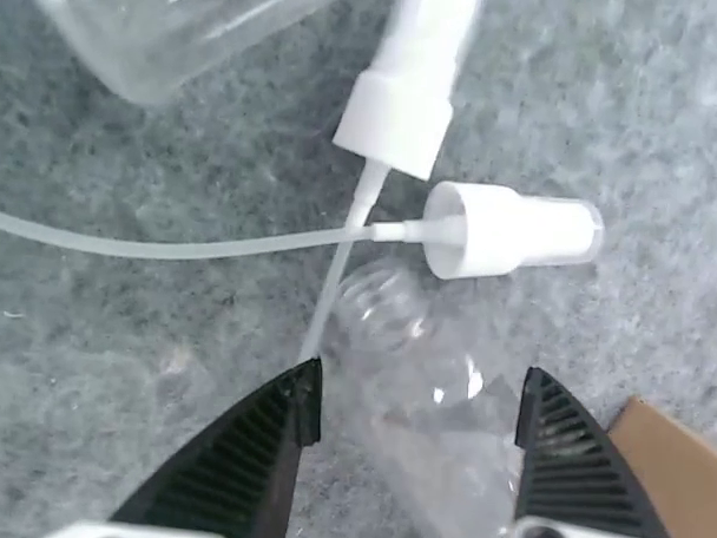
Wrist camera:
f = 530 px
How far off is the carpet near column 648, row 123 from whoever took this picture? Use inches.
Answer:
5.8 in
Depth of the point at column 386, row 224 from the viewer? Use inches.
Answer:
5.1 in
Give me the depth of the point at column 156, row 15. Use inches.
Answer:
4.4 in
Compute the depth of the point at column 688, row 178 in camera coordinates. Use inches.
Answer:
6.1 in
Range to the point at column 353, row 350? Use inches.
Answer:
5.9 in
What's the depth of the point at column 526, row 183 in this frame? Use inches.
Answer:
5.7 in
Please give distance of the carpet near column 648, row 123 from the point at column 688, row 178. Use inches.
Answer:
0.9 in
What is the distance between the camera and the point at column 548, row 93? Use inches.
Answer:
5.4 in
